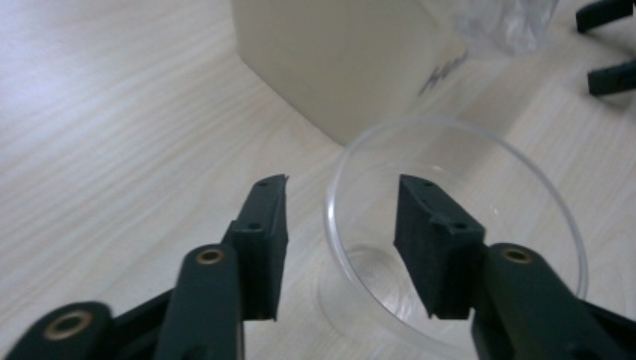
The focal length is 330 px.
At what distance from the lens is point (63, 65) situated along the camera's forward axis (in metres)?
0.220

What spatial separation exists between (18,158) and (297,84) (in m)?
0.164

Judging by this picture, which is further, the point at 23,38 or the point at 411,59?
the point at 23,38

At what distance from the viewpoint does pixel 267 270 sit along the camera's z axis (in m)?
0.075

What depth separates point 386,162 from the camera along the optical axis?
0.696ft

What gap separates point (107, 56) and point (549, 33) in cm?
39.6

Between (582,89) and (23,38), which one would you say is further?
(582,89)

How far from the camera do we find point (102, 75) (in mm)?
220

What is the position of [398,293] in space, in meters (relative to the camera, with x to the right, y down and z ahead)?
(0.042, 0.059, 0.170)

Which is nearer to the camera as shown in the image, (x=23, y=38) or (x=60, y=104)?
(x=60, y=104)

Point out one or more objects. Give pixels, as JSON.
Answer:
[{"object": "crumpled clear wrapper", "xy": [498, 23]}, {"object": "clear plastic cup", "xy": [525, 186]}]

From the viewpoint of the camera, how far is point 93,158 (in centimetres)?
18.7

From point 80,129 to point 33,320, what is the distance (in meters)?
0.108

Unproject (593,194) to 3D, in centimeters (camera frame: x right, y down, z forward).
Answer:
(18.9, 1.0, 22.2)

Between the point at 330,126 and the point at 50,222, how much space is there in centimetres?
16.2

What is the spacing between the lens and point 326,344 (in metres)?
0.153

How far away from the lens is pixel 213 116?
214 mm

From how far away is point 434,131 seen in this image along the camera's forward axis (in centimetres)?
23.2
